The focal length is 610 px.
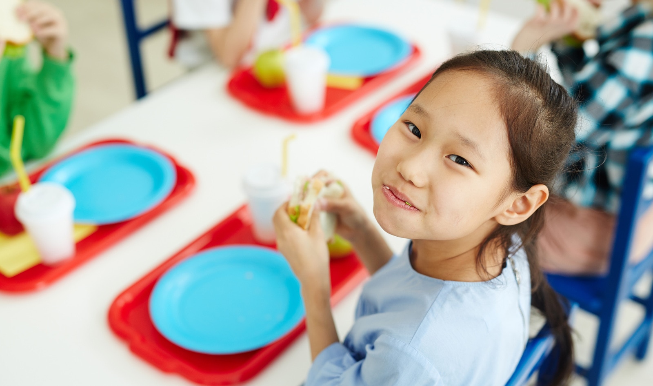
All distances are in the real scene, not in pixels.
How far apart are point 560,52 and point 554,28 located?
4.1 inches

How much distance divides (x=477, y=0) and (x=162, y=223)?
8.54 ft

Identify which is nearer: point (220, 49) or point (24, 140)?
point (24, 140)

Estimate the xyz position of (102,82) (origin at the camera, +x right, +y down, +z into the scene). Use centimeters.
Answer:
(-114, -56, 310)

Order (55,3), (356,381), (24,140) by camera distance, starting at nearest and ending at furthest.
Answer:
(356,381), (24,140), (55,3)

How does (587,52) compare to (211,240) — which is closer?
(211,240)

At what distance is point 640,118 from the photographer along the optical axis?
45.1 inches

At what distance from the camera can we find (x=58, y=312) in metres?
0.94

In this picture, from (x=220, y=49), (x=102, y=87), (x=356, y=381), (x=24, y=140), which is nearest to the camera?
(x=356, y=381)

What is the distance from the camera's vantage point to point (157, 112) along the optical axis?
140 cm

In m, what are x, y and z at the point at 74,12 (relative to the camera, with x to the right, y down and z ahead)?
(-1.52, -1.09, 3.66)

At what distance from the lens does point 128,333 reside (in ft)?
2.91

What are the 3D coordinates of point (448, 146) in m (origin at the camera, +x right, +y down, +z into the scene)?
(0.13, -0.05, 0.65)

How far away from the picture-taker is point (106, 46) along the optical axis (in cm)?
337

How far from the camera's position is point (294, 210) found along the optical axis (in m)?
0.87

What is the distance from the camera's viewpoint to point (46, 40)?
1247mm

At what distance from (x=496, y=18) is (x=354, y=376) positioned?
4.39ft

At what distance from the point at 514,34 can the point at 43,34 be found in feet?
3.78

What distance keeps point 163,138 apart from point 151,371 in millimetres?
607

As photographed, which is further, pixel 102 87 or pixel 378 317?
pixel 102 87

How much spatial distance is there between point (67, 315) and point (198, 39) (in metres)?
1.07

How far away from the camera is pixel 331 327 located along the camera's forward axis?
82 cm

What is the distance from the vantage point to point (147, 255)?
1.04 metres
